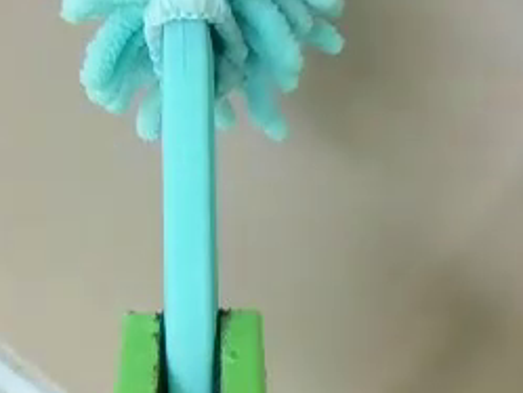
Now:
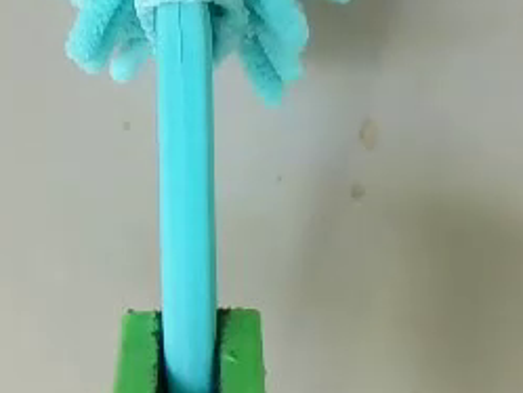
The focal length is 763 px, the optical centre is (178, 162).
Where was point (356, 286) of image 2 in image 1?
out of view
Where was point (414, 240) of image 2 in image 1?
out of view
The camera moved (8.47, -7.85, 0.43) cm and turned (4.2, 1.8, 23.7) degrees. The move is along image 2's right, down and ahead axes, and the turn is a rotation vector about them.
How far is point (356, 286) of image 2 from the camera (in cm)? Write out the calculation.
Match in image 1: out of view, so can't triangulate
Depth ≈ 29.7 cm
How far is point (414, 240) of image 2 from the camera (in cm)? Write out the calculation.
Match in image 1: out of view, so can't triangulate
Depth ≈ 28.7 cm
